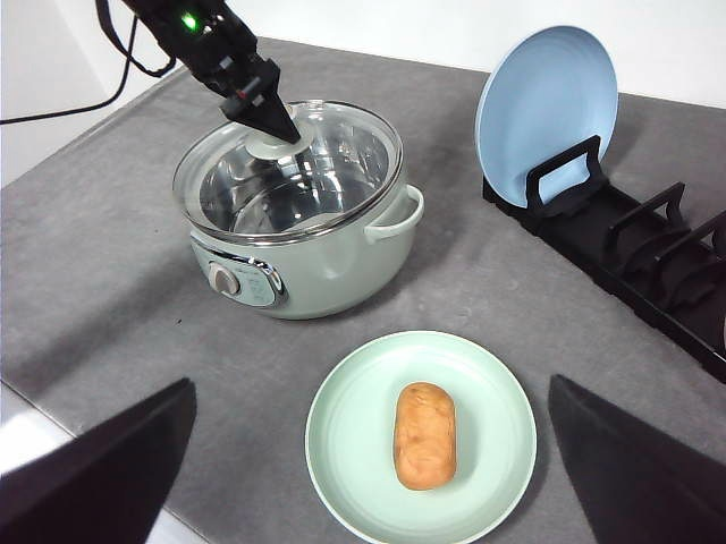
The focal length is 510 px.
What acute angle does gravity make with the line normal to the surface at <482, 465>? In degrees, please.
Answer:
2°
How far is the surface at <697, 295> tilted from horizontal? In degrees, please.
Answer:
33°
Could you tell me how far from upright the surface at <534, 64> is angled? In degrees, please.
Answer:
3°
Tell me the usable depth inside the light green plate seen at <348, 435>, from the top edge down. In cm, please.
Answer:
1.5 centimeters
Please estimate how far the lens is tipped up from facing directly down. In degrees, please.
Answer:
42°
